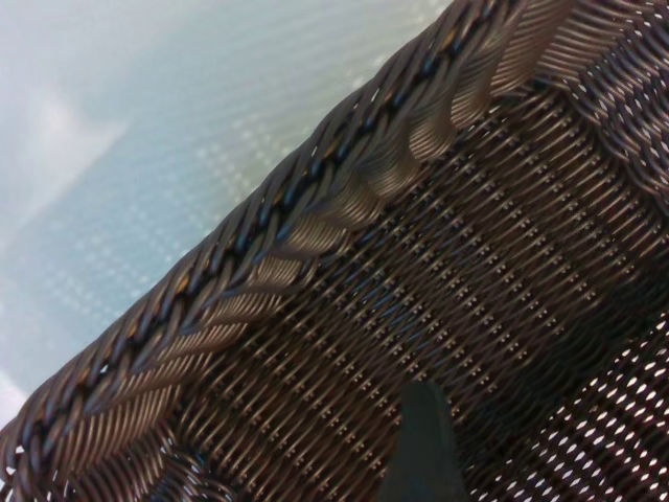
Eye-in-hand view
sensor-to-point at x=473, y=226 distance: 24.4cm
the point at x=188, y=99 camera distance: 25.1cm
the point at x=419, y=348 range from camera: 24.8cm
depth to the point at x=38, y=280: 26.0cm
